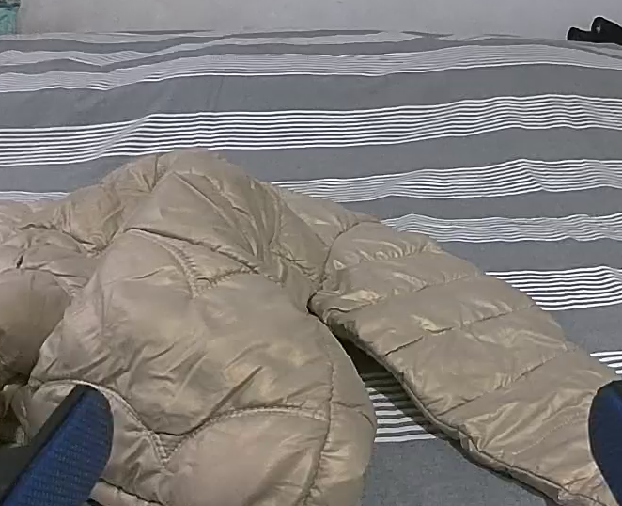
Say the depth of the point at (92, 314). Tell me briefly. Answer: The camera sees the point at (92, 314) at a depth of 29.6 centimeters.
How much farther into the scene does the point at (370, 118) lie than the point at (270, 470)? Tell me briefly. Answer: The difference in camera distance, the point at (370, 118) minus the point at (270, 470), is 81.1 centimeters.
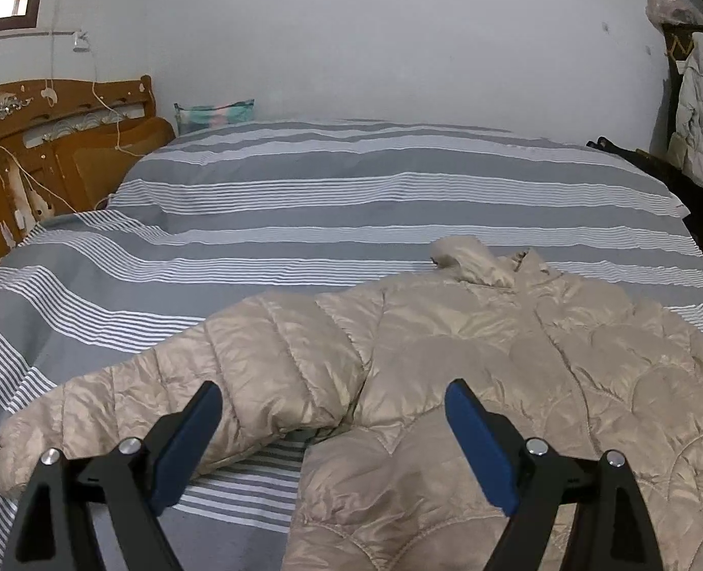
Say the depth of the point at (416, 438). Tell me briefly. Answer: The camera sees the point at (416, 438) at a depth of 20.2 centimeters.
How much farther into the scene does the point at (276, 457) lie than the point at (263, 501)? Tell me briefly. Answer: The difference in camera distance, the point at (276, 457) minus the point at (263, 501), is 3.8 centimeters.
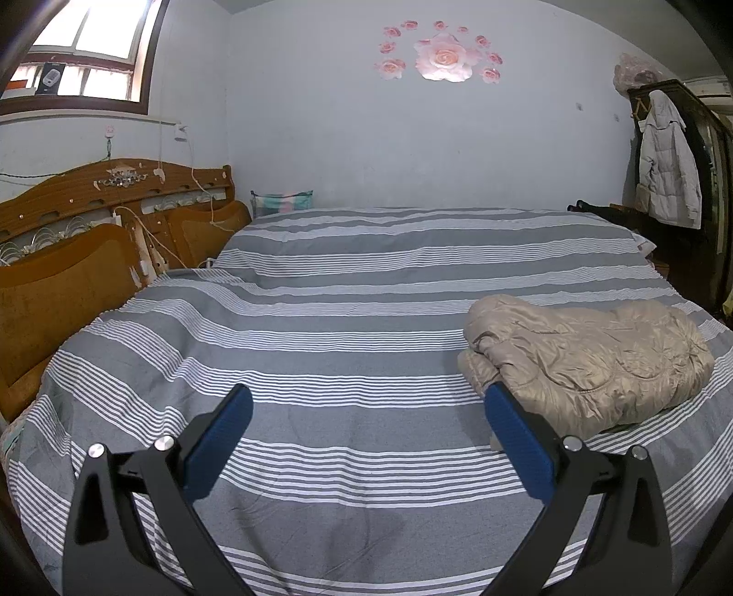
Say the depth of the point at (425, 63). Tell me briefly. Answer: The camera sees the point at (425, 63) at a depth of 128.5 centimeters.
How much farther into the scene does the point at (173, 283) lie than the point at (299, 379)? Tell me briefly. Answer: The difference in camera distance, the point at (173, 283) minus the point at (299, 379), is 30.9 centimeters.
